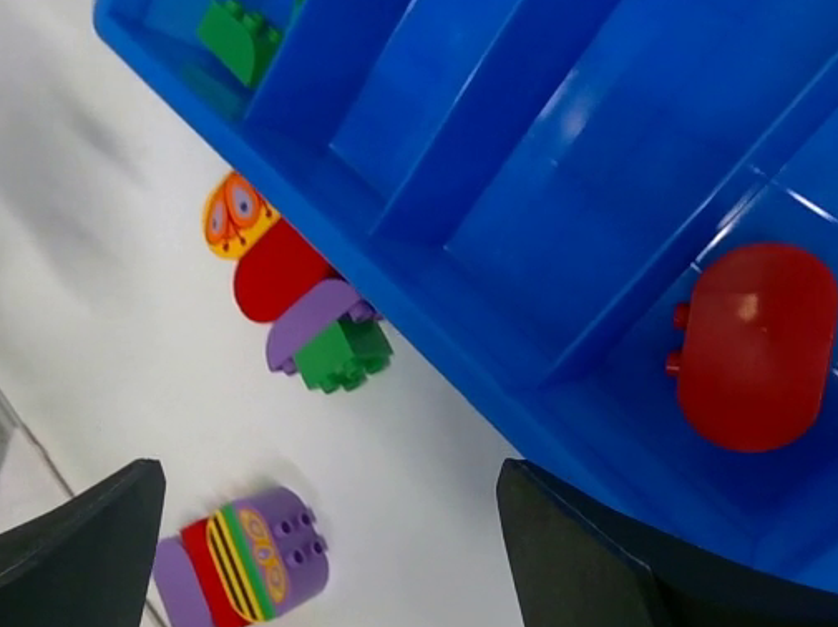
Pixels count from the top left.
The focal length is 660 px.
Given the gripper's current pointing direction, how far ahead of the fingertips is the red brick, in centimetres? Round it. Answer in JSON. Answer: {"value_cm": 5}
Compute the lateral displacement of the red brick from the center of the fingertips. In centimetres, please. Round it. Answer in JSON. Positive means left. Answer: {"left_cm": -12}
